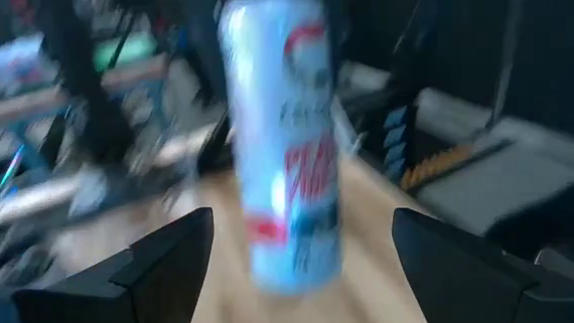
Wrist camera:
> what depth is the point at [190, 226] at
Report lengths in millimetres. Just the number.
86
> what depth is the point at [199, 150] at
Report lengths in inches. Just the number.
22.5
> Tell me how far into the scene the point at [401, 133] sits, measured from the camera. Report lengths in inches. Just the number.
27.8
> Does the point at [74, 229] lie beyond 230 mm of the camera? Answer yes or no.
yes
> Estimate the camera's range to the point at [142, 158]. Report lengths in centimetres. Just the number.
55.4
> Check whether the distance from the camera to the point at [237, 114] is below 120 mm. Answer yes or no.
no
